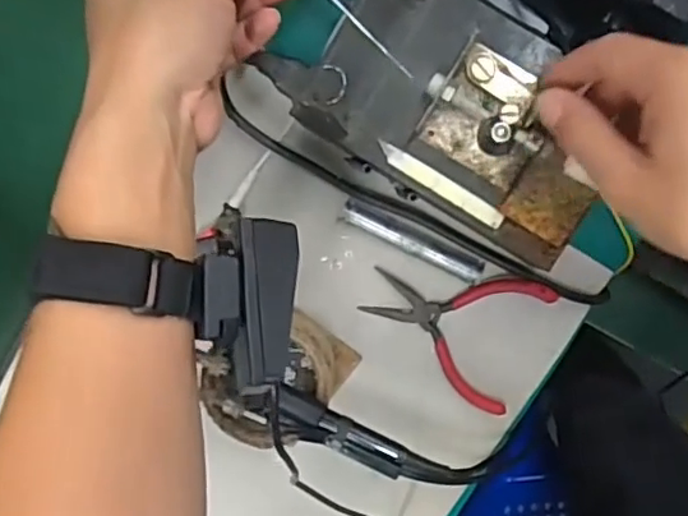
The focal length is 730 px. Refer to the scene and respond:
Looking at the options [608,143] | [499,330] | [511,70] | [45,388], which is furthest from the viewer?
[499,330]

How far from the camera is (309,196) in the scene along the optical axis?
0.494 m

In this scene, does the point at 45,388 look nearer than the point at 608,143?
Yes

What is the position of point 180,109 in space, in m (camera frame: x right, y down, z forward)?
(-0.068, -0.062, 0.307)

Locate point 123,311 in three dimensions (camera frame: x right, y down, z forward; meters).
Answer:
(-0.084, 0.020, 0.281)

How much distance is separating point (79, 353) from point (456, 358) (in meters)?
0.289

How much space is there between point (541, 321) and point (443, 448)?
0.115 metres

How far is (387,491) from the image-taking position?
0.524 metres

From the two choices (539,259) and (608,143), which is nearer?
(608,143)

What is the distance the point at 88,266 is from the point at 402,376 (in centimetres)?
27.9

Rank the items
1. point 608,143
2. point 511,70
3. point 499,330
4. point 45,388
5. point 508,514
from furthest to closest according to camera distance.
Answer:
point 508,514, point 499,330, point 511,70, point 608,143, point 45,388

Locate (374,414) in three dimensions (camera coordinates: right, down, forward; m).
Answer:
(0.022, 0.111, 0.515)

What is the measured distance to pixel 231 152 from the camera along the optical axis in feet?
1.611

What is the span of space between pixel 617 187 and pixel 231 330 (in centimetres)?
17.0

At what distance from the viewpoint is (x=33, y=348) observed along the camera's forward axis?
0.893ft

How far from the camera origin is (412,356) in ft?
1.660

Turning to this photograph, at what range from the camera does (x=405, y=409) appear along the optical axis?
513 mm

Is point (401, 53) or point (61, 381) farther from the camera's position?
point (401, 53)

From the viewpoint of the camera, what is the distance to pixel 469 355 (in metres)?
0.497

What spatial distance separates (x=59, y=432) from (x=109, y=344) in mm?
35

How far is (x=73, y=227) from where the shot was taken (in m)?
0.282

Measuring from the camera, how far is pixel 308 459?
0.522 metres

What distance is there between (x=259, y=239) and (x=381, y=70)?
0.533 ft
